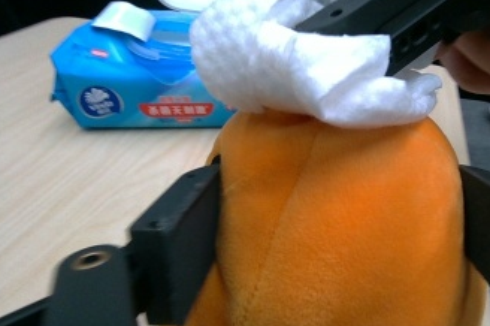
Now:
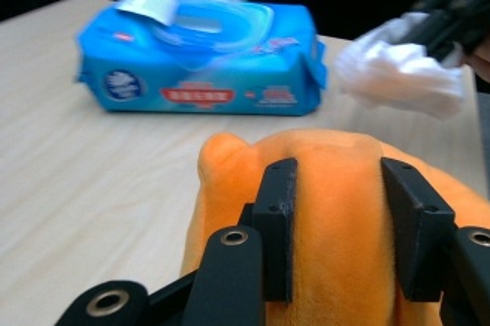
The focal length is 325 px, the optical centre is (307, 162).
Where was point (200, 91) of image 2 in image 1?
[179, 105]
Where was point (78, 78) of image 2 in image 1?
[52, 96]
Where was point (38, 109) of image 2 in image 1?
[12, 130]
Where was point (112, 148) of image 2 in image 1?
[89, 166]
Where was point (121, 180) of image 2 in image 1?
[97, 198]
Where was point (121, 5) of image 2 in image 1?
[97, 21]
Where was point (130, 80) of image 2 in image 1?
[107, 96]
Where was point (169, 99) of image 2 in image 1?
[147, 114]
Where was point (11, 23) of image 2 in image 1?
out of view
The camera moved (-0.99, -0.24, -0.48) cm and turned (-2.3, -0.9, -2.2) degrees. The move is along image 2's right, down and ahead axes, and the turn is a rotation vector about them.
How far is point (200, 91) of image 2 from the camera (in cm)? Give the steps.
Same point in image 1: (179, 105)
Lens distortion: small
Corrected for the turn = (179, 105) rotated by (2.3, 0.9, 2.2) degrees = (186, 87)
Shift in x = 186 − 200 = -14 px
Pixels from centre = 186 − 307 = -121 px
Depth = (focal length × move right − pixels from centre × move ahead) / shift = (325 × (-0.99) − (-121) × (-0.48)) / (-14) = (-321.75 − 58.08) / (-14) = -379.83 / (-14) = 27.1 cm
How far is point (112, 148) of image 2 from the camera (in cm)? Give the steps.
Same point in image 1: (89, 166)
Lens distortion: small
Corrected for the turn = (89, 166) rotated by (2.3, 0.9, 2.2) degrees = (96, 145)
Shift in x = 96 − 112 = -16 px
Pixels from centre = 96 − 307 = -211 px
Depth = (focal length × move right − pixels from centre × move ahead) / shift = (325 × (-0.99) − (-211) × (-0.48)) / (-16) = (-321.75 − 101.28) / (-16) = -423.03 / (-16) = 26.4 cm
